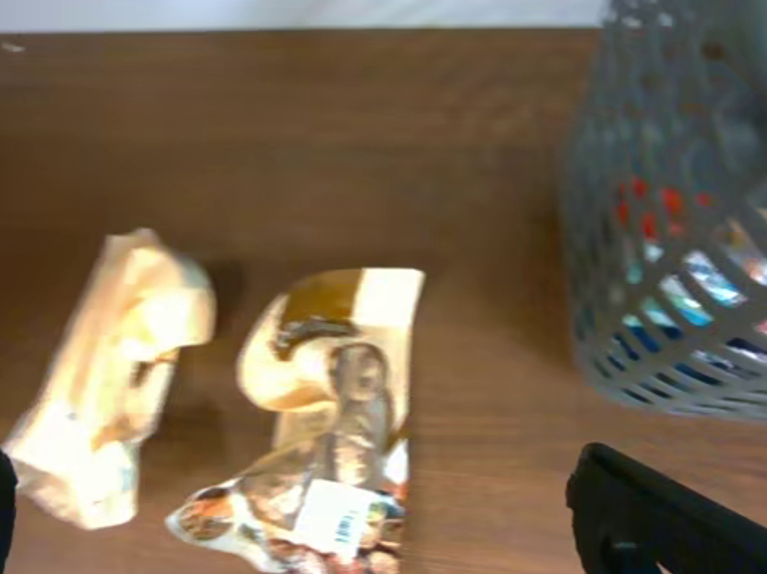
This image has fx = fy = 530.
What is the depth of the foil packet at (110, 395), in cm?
36.1
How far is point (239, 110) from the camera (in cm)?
50.7
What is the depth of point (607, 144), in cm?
28.9
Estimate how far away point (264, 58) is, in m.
0.534
